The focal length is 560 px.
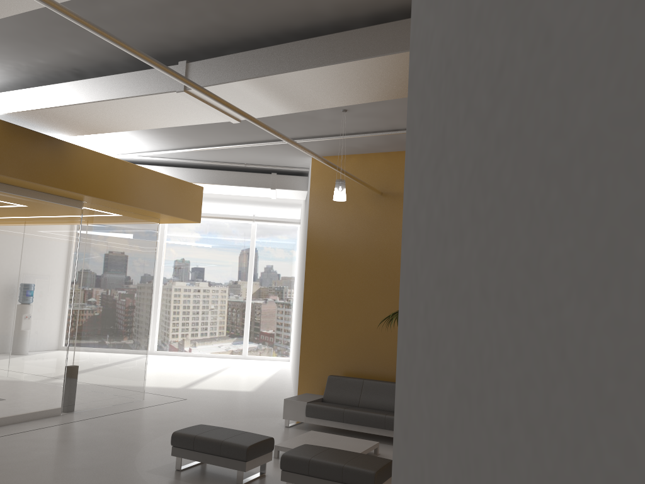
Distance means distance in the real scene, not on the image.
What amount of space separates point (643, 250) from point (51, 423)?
8.80 meters

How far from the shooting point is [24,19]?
17.9ft

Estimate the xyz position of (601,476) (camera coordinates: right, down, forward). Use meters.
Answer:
(0.31, 0.26, 0.63)

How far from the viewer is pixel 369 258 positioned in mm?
9338

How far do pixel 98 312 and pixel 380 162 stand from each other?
17.3 feet

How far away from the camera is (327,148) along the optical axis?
371 inches

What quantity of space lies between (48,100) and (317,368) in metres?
5.74

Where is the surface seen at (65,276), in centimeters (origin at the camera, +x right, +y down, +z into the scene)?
(-392, 53, 853)

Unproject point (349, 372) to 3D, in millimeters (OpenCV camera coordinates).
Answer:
(454, 2164, 9247)

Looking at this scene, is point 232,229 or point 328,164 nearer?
point 328,164

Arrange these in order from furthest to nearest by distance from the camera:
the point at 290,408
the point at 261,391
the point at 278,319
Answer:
the point at 278,319 > the point at 261,391 > the point at 290,408

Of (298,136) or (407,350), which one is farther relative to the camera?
(298,136)

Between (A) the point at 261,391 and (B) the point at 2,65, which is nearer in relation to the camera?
(B) the point at 2,65

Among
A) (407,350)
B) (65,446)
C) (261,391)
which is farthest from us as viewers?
(261,391)

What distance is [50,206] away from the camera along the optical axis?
8.29 meters

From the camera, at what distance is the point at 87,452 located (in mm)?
6629

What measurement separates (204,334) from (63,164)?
10.4 m

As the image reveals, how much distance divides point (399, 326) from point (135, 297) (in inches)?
348

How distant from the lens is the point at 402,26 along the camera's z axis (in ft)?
15.6

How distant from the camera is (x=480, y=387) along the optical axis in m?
1.02

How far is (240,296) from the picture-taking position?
58.1 feet

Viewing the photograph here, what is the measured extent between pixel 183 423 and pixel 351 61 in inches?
236

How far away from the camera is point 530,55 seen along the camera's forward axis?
2.93 feet
